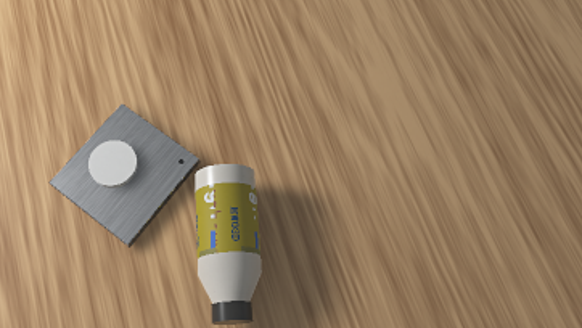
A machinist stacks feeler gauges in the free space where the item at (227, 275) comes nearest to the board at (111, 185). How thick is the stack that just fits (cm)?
1.3 cm.
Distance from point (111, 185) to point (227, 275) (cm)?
12.5 cm.
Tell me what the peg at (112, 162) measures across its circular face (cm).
4.0 cm.
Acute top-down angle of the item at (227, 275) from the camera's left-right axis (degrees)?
85 degrees.
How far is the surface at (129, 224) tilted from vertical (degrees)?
89 degrees.
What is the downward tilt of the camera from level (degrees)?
69 degrees.
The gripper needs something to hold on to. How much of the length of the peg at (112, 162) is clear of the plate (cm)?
0.7 cm.
